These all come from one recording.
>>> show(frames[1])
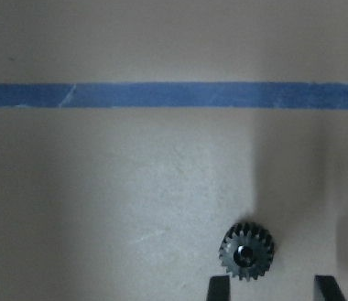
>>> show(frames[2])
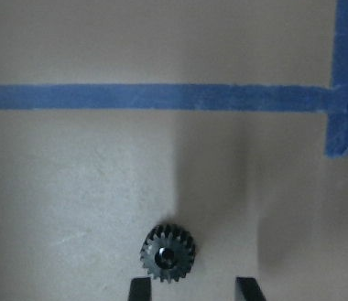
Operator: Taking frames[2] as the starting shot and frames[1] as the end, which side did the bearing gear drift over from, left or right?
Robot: Left.
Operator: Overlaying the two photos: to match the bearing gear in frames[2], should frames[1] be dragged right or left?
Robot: Left.
